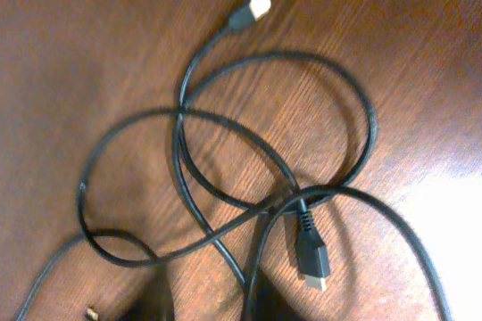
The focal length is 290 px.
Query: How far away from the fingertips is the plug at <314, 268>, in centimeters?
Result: 12.9
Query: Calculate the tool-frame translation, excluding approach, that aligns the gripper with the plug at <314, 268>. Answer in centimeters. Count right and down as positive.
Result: 7.0, 7.8
